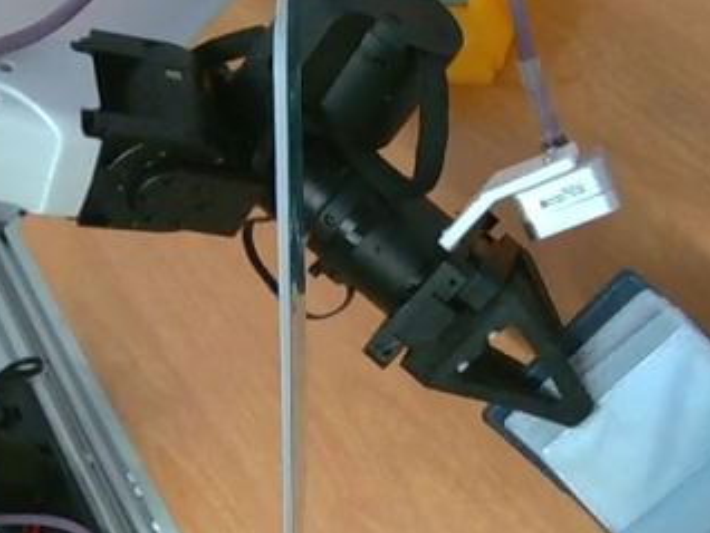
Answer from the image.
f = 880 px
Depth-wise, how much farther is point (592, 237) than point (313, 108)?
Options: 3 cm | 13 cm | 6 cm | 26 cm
13 cm
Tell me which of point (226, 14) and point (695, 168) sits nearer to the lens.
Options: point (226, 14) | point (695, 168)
point (695, 168)
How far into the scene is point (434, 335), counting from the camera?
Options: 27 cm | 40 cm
40 cm
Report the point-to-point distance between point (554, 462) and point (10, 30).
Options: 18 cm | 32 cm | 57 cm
57 cm
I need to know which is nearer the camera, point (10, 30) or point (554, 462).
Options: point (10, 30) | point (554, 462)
point (554, 462)
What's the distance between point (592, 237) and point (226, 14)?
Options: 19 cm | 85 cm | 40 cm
40 cm
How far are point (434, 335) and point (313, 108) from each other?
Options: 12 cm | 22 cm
12 cm
